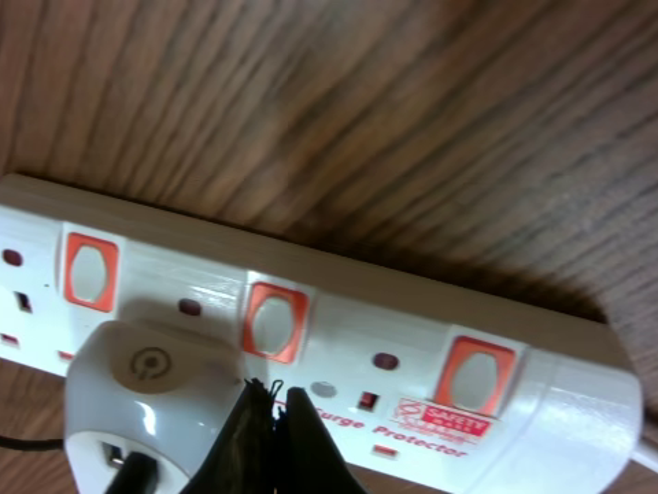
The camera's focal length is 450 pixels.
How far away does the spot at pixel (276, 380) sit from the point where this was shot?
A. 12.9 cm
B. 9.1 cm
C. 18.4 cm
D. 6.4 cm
A.
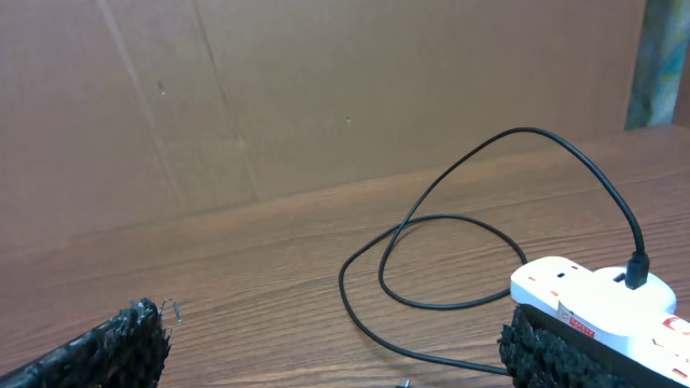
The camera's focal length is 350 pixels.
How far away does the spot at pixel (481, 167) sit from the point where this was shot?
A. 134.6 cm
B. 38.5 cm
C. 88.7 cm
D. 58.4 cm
D.
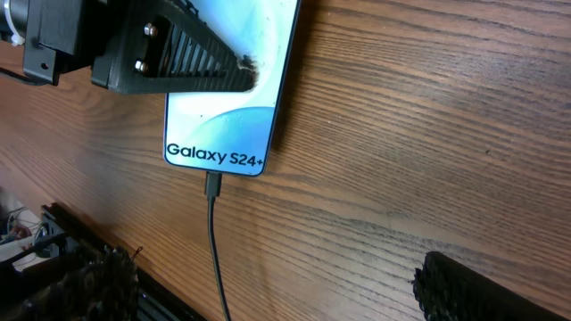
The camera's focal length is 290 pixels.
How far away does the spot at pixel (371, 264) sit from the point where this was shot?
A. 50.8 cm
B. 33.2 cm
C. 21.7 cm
C.
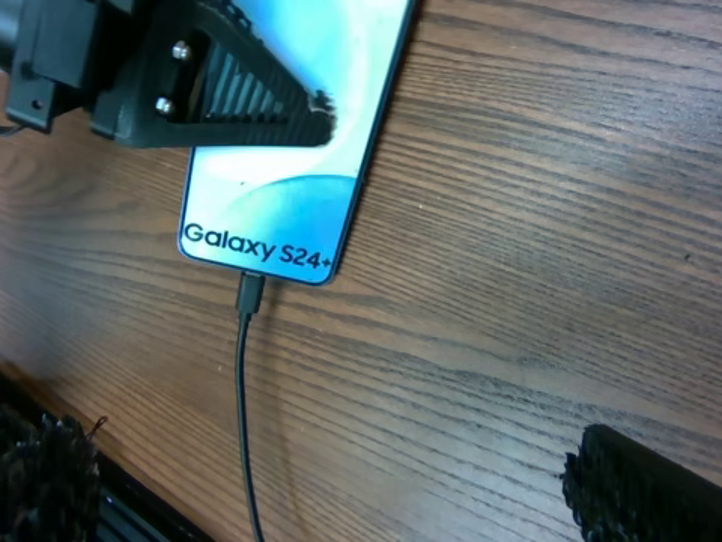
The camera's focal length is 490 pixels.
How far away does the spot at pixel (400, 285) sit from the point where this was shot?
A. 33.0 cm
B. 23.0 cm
B.
